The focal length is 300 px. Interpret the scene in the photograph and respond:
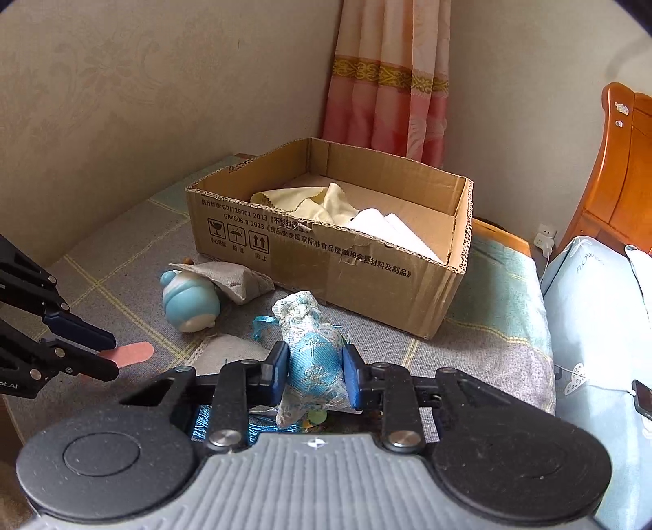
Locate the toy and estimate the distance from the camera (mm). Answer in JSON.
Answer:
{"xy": [188, 299], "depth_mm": 209}

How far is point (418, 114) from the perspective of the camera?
2.361ft

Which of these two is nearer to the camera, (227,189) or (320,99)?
(227,189)

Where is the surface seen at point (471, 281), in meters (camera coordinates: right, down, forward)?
(0.174, 0.001, 0.309)

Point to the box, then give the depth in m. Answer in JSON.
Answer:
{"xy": [326, 261], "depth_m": 0.237}

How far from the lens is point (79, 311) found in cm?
23.6

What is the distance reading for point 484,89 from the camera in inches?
32.62

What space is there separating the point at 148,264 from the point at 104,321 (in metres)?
0.085

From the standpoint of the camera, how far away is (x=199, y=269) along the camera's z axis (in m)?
0.220

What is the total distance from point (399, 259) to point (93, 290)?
0.981ft

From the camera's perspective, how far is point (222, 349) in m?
0.205

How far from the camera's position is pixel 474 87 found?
33.18 inches

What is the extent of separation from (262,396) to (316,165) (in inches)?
16.52

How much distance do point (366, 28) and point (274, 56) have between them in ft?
1.021

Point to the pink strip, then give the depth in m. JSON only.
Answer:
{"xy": [132, 350], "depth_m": 0.183}

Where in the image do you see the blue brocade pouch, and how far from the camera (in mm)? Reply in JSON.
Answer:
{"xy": [312, 354], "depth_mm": 125}

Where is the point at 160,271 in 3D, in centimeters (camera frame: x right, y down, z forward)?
(-16.2, -0.9, 28.9)

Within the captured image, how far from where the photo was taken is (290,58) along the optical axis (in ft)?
1.864

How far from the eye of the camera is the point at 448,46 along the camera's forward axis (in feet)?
2.146

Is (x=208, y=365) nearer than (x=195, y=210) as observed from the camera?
Yes

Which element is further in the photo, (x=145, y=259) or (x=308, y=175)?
(x=308, y=175)
